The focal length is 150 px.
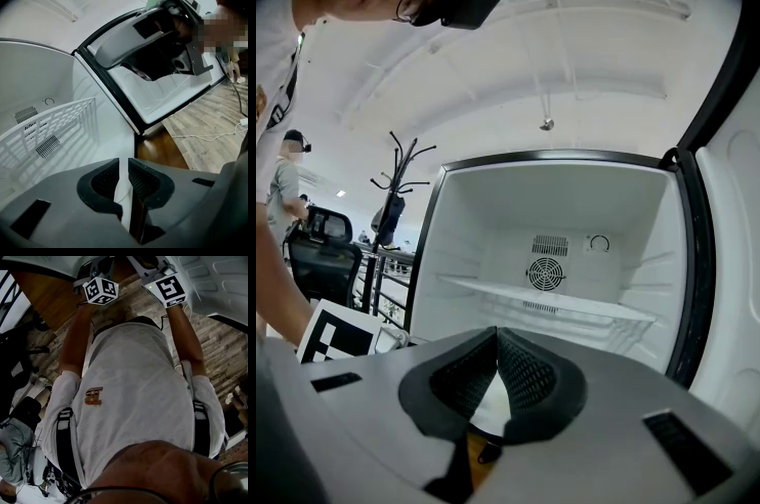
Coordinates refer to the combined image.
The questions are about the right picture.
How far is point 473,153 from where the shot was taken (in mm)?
3351

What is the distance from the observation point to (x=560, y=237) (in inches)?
15.94

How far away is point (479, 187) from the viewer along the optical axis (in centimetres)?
30.7

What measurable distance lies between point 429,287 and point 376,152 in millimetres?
5541

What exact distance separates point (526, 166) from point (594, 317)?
363 mm

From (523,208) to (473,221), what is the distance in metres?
0.13

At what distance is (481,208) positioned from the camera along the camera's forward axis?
1.257 ft

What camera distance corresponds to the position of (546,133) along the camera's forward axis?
256.6cm

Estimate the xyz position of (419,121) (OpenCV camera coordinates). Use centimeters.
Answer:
(-187.8, -286.3, 242.9)

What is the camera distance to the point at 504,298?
1.401ft

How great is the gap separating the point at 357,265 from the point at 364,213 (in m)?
5.10

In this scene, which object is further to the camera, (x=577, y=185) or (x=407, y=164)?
(x=407, y=164)

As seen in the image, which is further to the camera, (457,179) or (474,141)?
(474,141)

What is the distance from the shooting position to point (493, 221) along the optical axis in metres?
0.45

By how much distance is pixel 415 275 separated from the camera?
265 millimetres

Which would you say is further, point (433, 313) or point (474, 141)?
point (474, 141)

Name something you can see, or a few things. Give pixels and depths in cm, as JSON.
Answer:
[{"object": "coat rack", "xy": [396, 182], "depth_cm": 80.9}, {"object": "round fan vent", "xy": [543, 274], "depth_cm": 40.5}, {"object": "open fridge", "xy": [545, 231], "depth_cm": 42.2}]

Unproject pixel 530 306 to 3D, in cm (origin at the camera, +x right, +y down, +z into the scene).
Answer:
(5.9, 14.5, 40.0)
